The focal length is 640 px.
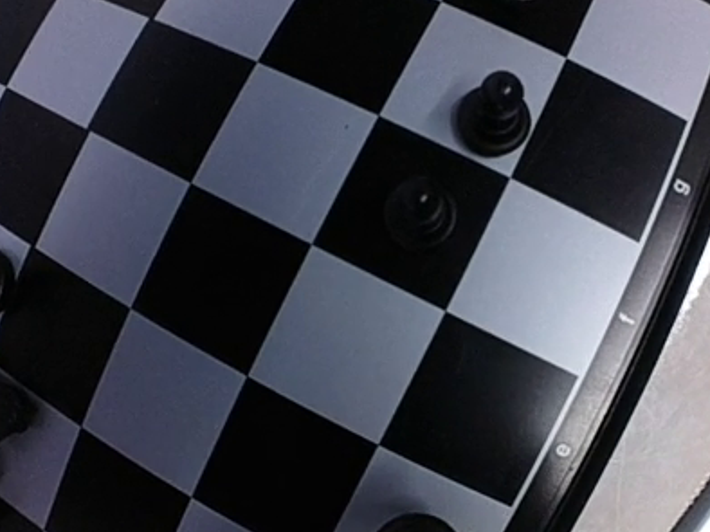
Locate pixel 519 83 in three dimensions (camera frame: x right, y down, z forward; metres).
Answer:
(0.030, -0.034, 0.111)

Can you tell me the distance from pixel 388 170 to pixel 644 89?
0.061m

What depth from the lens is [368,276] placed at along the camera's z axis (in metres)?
0.134

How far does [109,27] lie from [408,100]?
0.079 metres

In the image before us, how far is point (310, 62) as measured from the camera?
14.0cm

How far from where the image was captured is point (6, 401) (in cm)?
13.6

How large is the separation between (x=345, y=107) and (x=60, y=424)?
10.0cm

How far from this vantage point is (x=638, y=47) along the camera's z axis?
5.16 inches

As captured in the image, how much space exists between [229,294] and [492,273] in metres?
0.057

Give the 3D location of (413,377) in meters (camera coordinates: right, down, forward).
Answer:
(0.012, 0.023, 0.131)

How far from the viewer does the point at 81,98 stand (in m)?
0.146

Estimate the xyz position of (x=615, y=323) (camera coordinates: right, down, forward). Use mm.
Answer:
(55, 12, 127)

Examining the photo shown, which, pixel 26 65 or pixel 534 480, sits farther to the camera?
pixel 26 65

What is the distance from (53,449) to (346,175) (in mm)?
97

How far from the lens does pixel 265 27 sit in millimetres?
142

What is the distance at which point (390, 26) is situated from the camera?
0.138m

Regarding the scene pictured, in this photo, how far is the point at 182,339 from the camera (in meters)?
0.138

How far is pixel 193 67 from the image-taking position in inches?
5.63

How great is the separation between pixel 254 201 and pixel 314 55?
1.41 inches
